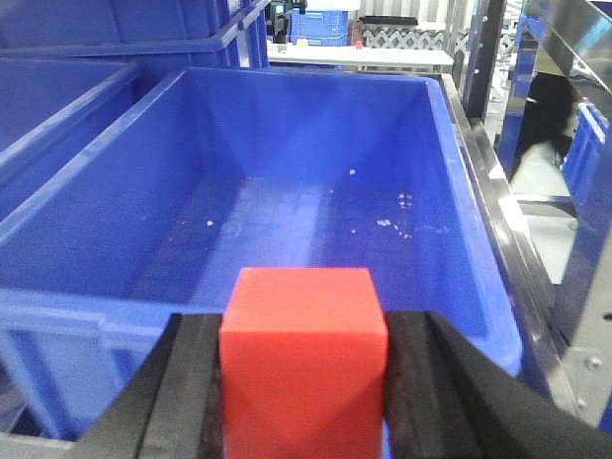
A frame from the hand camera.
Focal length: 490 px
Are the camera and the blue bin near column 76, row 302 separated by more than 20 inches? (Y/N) N
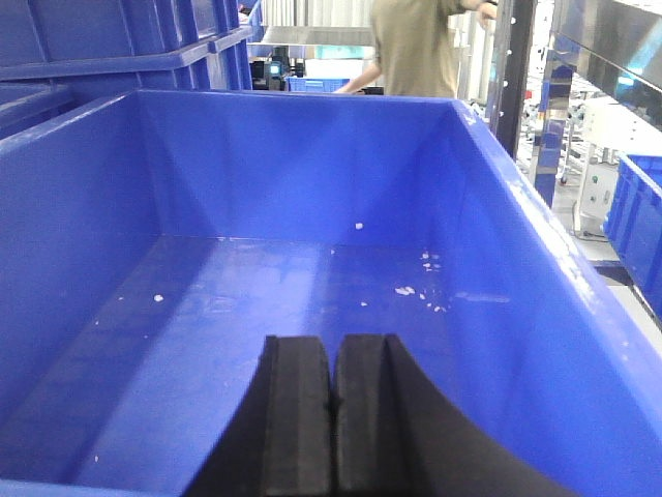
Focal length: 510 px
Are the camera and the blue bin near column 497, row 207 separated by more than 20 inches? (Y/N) N
